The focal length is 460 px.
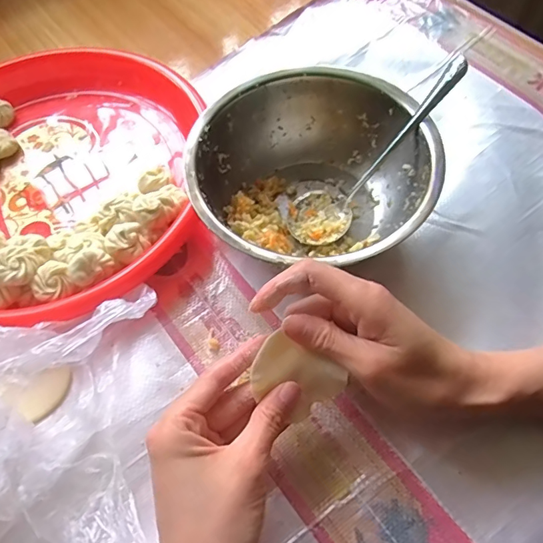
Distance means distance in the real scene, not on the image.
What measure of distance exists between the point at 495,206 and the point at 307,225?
15.8 centimetres

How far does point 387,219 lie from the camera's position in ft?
1.268

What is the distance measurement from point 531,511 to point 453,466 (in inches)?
1.96

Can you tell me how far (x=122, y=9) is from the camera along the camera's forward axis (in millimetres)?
571

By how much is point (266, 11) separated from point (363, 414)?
47.3cm

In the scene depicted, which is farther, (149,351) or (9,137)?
(9,137)

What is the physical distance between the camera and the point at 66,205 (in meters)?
0.418

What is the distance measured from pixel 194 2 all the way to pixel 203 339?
439 millimetres

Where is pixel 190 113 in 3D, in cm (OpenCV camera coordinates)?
(-7.6, -14.8, 43.4)

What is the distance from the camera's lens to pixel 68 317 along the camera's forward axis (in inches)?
13.20

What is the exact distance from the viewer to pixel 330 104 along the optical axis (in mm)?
405

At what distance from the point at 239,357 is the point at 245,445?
5.1 centimetres

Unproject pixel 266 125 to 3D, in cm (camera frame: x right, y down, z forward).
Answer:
(-0.4, -13.0, 41.4)

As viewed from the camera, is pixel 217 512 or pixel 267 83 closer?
pixel 217 512

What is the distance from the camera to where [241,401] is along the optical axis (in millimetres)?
283

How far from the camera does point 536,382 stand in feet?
0.889

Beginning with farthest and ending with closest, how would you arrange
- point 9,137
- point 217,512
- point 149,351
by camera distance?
point 9,137, point 149,351, point 217,512

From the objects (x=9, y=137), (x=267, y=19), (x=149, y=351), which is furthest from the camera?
(x=267, y=19)

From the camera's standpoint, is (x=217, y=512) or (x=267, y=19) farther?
(x=267, y=19)

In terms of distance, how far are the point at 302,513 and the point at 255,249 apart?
171mm

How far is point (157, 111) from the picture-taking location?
0.465 metres

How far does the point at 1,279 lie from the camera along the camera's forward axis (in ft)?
1.106

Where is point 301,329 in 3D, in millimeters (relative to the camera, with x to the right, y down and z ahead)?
(18, 35, 277)
